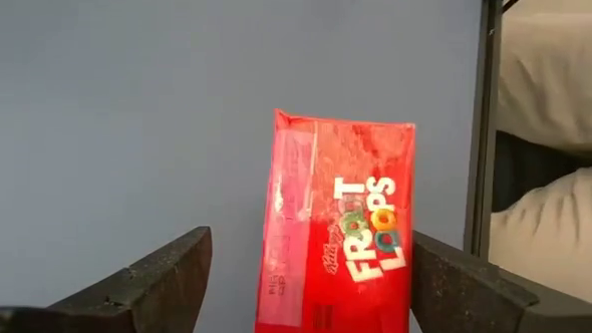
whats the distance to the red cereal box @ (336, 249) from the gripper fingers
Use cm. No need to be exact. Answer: 2 centimetres
